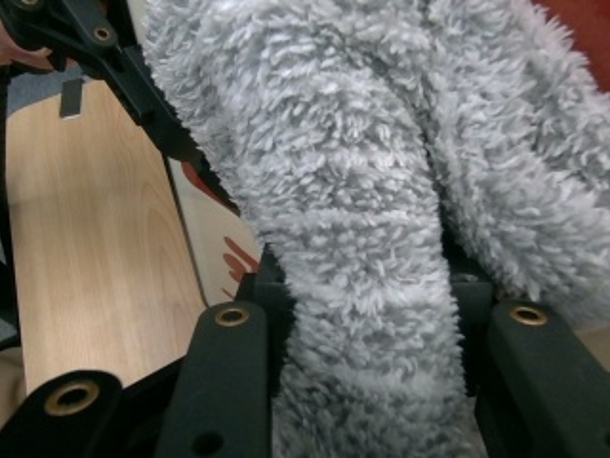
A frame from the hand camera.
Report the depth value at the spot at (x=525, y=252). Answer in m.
Roughly 0.074 m.
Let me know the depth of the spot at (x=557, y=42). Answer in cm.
Roughly 7.1 cm.
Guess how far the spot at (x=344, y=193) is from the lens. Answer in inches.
Roughly 2.8 in.
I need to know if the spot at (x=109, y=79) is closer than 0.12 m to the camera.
No.
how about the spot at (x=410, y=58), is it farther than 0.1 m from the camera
No.
